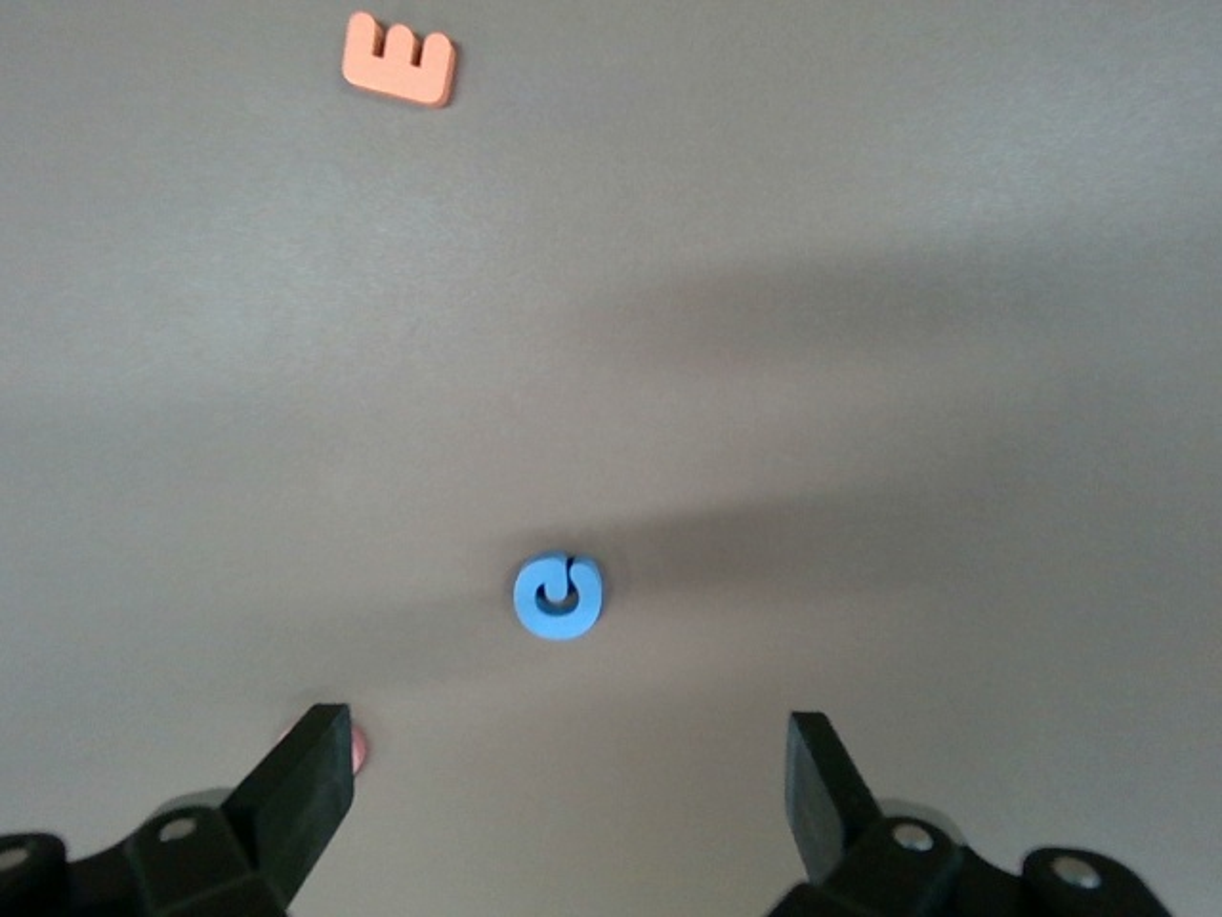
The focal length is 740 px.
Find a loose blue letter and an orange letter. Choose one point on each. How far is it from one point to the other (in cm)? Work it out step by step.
Loose blue letter: pixel (558, 598), depth ~ 26.7 cm
Orange letter: pixel (400, 60), depth ~ 22.5 cm
Offset in the image plane ~ 17.8 cm
Depth offset = 26.7 - 22.5 = 4.2 cm
Total distance = sqrt(offset in the image plane**2 + depth offset**2) = sqrt(17.8**2 + 4.2**2) = 18.3 cm
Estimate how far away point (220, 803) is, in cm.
11.5
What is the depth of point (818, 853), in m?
0.126
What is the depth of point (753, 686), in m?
0.283
